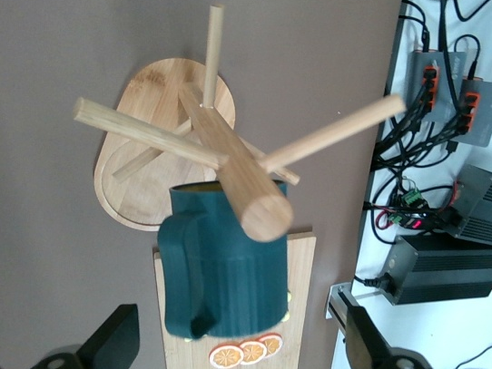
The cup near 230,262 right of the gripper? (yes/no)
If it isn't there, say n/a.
no
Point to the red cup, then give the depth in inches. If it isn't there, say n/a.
n/a
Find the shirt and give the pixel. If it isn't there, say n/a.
n/a
